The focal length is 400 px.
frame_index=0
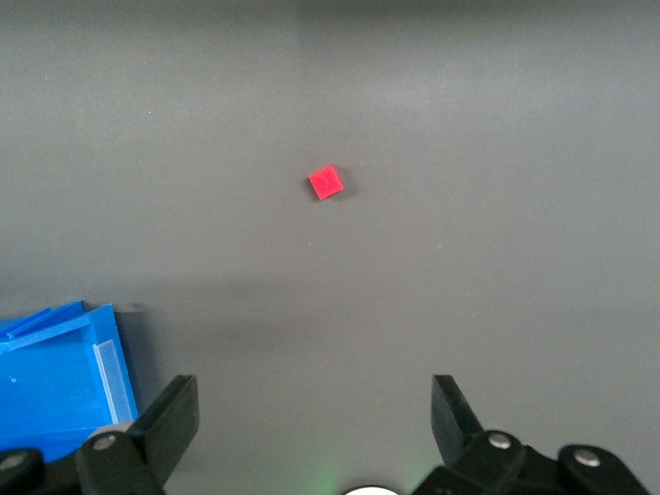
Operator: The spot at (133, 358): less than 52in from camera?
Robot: Yes.
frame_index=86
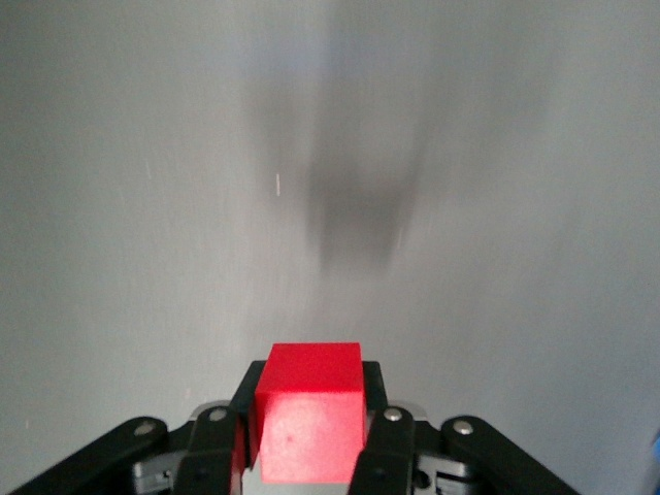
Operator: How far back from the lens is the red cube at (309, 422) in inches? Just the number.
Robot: 5.1
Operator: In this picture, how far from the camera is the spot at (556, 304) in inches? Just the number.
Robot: 9.2
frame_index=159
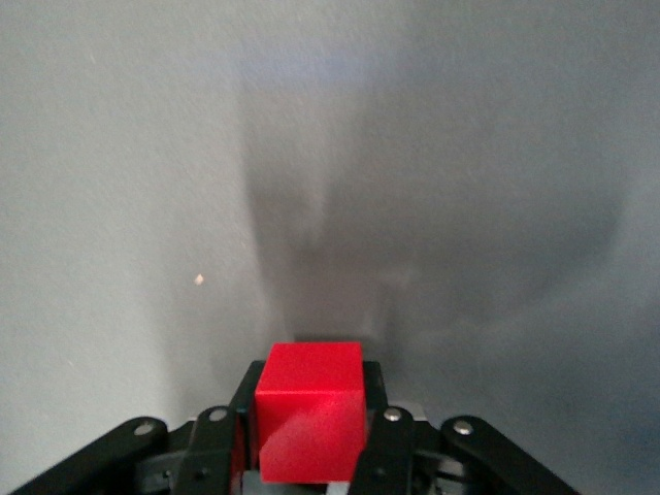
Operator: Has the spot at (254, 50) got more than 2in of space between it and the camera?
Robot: Yes.
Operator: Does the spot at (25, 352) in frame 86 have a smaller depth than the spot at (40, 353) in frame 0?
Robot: Yes.
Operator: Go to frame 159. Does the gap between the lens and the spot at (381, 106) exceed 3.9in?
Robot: Yes.
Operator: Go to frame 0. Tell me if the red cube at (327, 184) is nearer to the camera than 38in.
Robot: Yes.
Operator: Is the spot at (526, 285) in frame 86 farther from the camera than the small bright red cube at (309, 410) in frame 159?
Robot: Yes.
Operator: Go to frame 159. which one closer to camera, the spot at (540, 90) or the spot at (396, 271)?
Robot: spot at (540, 90)
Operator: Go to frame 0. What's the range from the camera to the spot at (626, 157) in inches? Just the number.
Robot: 21.7
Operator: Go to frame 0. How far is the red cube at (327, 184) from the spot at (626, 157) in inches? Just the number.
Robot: 16.5
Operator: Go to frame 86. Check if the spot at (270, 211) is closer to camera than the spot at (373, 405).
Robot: No.
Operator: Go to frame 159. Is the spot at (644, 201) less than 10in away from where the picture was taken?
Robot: Yes.
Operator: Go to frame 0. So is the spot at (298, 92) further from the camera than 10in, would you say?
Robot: Yes.
